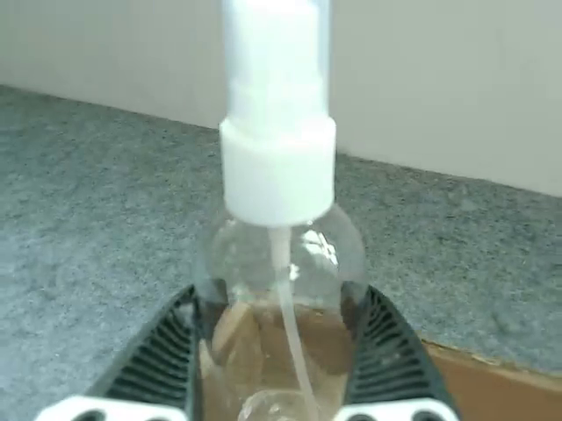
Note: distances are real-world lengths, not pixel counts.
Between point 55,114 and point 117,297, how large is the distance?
0.874 feet

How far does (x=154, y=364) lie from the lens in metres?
0.086

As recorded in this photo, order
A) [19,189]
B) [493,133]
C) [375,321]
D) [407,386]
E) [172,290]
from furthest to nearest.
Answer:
[19,189], [493,133], [172,290], [375,321], [407,386]

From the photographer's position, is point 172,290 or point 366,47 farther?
point 366,47

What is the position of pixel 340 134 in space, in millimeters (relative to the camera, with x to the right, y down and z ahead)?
(38, -59, 305)

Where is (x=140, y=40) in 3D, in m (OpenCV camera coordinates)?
(-0.127, -0.145, 0.337)

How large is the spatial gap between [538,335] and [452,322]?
0.121ft

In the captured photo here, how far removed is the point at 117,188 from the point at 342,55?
181 mm

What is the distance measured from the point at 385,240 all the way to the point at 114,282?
15.1 cm

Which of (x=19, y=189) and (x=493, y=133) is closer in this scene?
(x=493, y=133)

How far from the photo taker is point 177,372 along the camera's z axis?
3.47 inches

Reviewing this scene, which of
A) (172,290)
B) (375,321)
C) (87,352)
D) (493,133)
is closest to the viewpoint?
(375,321)

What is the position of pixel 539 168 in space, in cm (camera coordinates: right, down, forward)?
(16.0, -2.7, 25.5)

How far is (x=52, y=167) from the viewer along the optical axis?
0.306 meters

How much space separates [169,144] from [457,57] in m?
0.223

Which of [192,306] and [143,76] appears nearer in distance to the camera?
[192,306]

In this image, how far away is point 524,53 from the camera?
0.223m

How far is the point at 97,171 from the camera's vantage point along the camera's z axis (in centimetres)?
29.9

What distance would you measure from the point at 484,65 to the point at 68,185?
0.940 ft

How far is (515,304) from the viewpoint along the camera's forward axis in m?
0.191

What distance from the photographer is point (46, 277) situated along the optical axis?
8.48 inches

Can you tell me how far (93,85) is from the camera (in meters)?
0.394

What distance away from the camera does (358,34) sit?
25.7 centimetres
